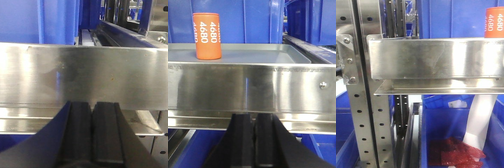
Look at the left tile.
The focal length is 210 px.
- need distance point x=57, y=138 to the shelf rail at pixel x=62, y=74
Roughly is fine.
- 0.14 m
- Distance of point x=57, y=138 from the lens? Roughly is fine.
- 0.08 m
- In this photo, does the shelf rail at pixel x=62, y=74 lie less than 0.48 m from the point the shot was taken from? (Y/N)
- Y
